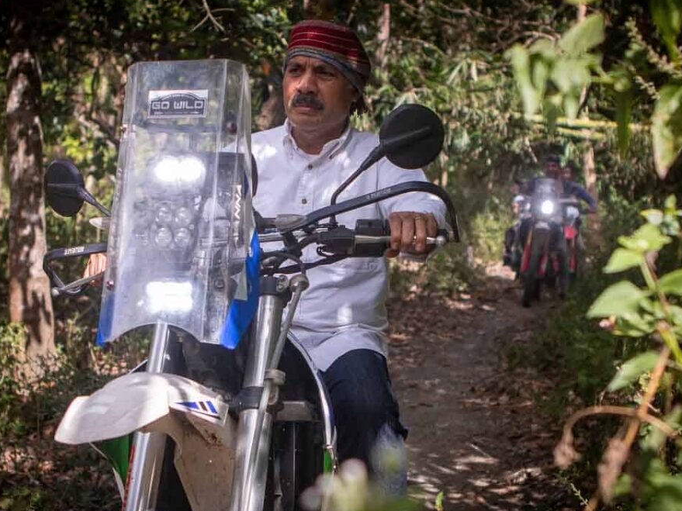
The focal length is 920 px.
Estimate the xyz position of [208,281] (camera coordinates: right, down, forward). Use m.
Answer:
(-0.31, 0.06, 2.15)

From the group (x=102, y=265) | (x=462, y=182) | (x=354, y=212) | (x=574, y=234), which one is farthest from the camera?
(x=462, y=182)

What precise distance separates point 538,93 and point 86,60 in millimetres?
7079

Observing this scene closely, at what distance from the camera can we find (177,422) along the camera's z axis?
6.69 feet

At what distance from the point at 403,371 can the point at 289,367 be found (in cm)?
632

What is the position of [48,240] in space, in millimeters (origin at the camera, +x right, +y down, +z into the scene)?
(-3115, -157, 9688)

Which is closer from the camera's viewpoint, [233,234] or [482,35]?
[233,234]

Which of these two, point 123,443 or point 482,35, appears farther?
point 482,35

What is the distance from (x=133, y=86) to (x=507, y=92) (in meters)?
8.08

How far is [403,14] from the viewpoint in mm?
9809

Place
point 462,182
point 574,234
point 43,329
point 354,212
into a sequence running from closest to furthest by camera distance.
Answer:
1. point 354,212
2. point 43,329
3. point 574,234
4. point 462,182

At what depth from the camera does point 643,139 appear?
270 inches

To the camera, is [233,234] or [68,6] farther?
[68,6]

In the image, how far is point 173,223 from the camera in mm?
2174

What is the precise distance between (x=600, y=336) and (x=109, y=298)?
4206 mm

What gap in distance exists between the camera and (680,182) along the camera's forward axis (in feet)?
20.4

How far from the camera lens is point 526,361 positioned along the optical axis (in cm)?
838

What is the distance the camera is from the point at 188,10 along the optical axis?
713 centimetres

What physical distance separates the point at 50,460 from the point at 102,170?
304cm

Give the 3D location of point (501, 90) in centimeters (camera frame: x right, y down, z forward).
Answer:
(173, -178, 988)

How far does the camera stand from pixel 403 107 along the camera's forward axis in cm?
246

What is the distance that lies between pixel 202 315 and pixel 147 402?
32 cm

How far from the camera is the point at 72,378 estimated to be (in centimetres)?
604
